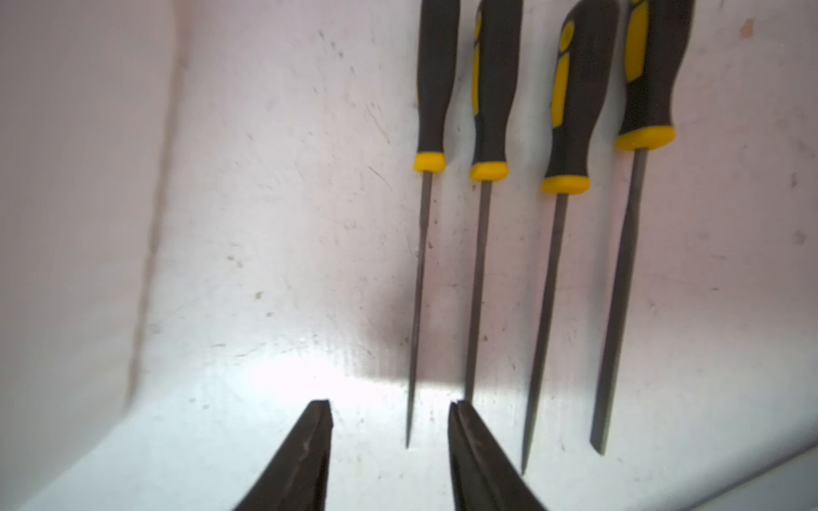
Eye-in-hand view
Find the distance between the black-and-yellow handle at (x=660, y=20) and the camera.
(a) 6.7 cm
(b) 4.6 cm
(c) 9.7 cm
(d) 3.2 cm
(c) 9.7 cm

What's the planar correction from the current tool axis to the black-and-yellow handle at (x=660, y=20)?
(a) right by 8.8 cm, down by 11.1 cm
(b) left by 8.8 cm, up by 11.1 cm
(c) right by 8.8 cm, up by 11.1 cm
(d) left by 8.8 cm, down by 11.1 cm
(c) right by 8.8 cm, up by 11.1 cm

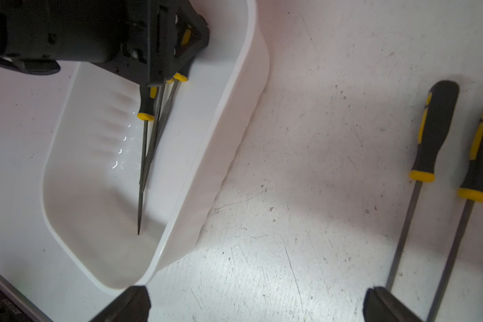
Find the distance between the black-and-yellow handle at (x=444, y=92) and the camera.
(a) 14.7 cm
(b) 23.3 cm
(a) 14.7 cm

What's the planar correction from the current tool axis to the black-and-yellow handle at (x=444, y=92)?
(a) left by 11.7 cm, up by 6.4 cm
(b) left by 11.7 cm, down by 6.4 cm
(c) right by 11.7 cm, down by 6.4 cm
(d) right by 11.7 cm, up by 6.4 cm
(d) right by 11.7 cm, up by 6.4 cm

